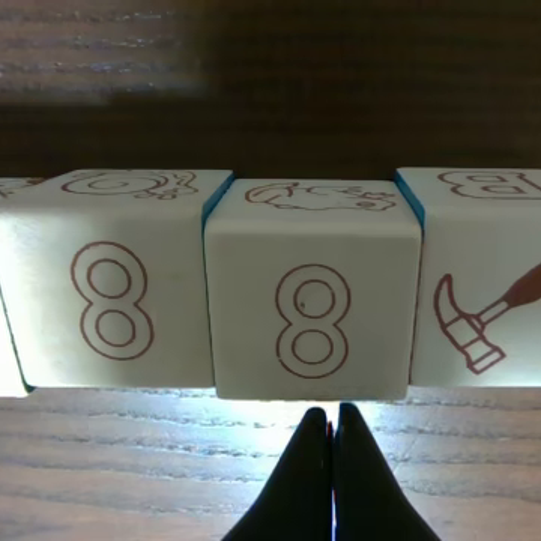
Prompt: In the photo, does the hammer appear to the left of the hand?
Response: No.

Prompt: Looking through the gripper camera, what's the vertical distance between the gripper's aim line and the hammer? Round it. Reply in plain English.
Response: Just 4 cm up.

